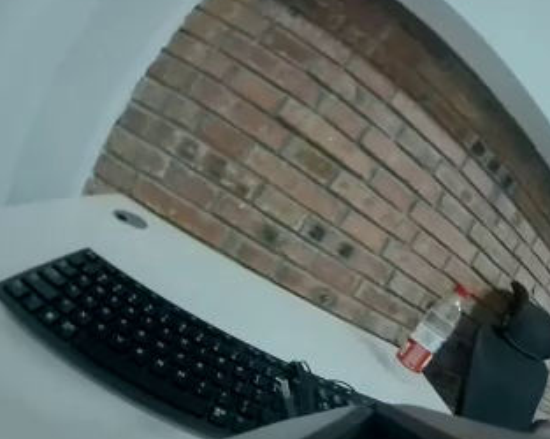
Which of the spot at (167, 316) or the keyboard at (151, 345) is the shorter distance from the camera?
keyboard at (151, 345)
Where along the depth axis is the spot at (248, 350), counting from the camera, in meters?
0.292
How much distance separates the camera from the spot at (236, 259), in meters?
0.655
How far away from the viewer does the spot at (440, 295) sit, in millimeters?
635
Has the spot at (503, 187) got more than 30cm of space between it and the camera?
yes
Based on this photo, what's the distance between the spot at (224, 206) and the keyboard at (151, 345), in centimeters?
43.9
